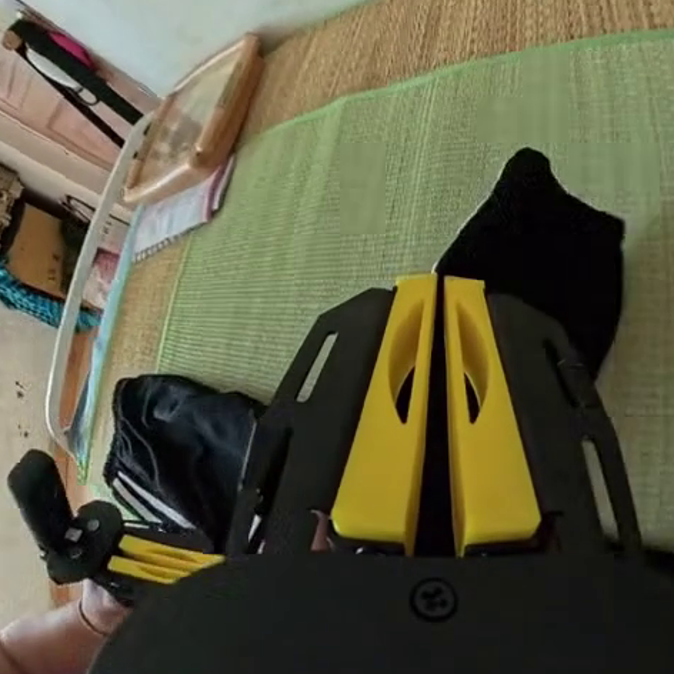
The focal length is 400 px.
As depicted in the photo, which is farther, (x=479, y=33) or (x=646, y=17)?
(x=479, y=33)

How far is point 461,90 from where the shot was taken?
0.494 m

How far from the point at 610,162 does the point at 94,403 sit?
4.185 ft

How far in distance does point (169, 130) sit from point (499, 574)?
1.232 meters

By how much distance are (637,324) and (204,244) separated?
2.607 feet

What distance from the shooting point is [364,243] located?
54.6 centimetres

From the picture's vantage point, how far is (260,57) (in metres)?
0.874

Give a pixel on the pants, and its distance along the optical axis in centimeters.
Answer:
(173, 444), 70.5 centimeters

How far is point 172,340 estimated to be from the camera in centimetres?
83.9

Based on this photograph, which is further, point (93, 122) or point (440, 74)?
point (93, 122)

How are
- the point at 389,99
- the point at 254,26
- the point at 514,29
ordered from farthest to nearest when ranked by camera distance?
1. the point at 254,26
2. the point at 389,99
3. the point at 514,29

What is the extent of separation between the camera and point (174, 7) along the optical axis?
0.825 metres

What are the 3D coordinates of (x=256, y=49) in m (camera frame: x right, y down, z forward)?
(-0.243, -0.706, 0.858)

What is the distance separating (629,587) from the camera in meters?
0.041

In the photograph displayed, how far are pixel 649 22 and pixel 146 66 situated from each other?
4.514 feet

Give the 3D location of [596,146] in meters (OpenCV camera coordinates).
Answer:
(0.290, -0.219, 0.359)

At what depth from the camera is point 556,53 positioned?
1.325 feet

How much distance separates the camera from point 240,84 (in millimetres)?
833
